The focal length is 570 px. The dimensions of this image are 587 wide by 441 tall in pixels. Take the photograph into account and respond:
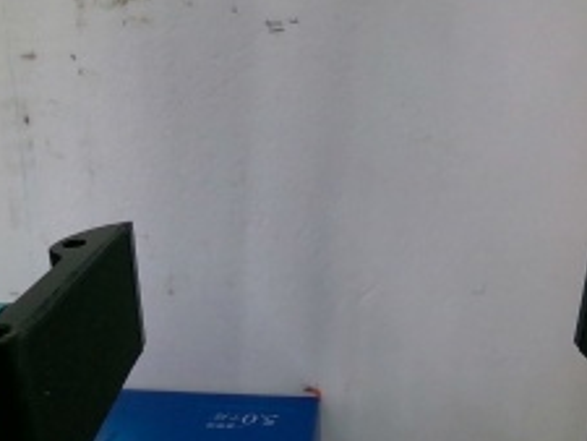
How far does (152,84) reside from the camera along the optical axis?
0.290 meters

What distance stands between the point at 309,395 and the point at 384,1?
205mm

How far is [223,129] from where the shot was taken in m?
0.290

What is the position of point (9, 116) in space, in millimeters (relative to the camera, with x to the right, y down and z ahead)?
(-148, -54, 300)

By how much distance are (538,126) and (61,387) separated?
258 mm

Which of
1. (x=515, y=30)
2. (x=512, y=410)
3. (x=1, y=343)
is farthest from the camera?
(x=512, y=410)

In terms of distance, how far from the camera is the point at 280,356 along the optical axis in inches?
11.92

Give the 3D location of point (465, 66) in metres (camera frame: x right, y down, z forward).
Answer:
(0.083, -0.074, 0.274)

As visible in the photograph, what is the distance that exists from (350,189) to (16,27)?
0.188 meters

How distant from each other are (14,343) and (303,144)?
229 mm

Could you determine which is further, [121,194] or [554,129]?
[121,194]

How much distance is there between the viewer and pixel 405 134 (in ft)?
0.922

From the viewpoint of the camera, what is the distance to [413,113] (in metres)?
0.279

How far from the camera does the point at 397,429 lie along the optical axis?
0.990ft

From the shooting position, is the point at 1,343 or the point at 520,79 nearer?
the point at 1,343

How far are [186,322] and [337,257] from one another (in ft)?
0.292

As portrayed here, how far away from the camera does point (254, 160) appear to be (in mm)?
290

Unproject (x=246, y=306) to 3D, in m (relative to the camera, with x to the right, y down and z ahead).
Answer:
(-0.025, 0.046, 0.301)

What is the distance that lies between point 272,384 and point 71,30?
211 mm

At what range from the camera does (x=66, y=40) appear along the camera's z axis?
0.292m

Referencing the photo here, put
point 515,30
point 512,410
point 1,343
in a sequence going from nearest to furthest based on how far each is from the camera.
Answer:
point 1,343 → point 515,30 → point 512,410

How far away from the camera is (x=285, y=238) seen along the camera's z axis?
0.294 metres
